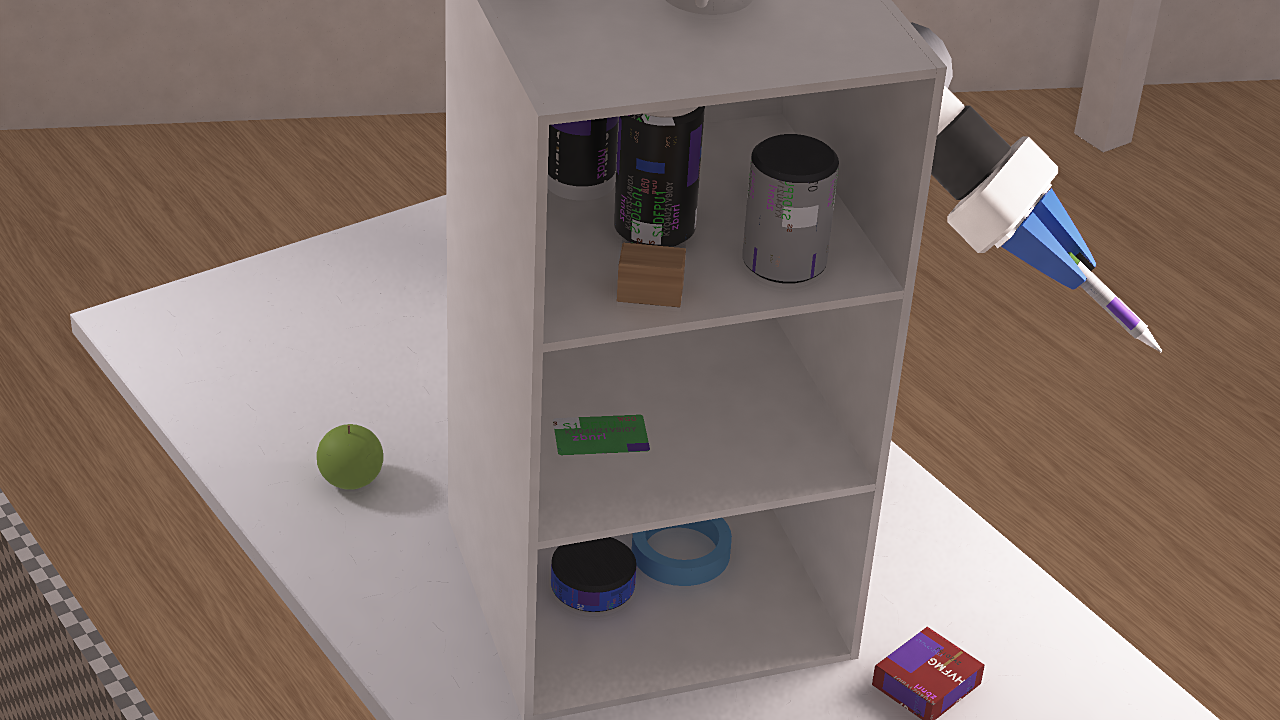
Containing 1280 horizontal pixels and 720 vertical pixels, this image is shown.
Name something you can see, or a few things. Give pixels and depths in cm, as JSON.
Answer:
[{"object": "marker", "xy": [1115, 306], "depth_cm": 220.4}, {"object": "card", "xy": [601, 434], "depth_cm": 207.9}]

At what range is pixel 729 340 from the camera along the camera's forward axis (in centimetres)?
220.8

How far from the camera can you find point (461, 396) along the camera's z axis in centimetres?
215.0

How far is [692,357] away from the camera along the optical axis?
2182 millimetres

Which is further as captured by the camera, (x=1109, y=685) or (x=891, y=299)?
(x=1109, y=685)

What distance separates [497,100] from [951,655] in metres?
0.73

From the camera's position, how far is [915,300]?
14.065 feet

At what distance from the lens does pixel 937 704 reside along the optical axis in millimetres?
2104

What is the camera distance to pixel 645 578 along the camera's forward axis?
224.5cm

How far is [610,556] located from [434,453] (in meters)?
0.28

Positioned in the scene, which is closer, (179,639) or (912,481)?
(912,481)

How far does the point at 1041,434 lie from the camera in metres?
3.97

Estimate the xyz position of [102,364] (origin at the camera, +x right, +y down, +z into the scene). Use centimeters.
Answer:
(-61.2, 0.5, 252.5)

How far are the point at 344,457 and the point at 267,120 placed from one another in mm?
2519

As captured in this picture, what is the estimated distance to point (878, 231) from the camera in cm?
194.6

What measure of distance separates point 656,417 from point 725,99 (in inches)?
17.89

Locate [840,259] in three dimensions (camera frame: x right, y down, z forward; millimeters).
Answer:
(176, -88, 1943)

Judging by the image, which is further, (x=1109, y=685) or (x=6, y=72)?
(x=6, y=72)
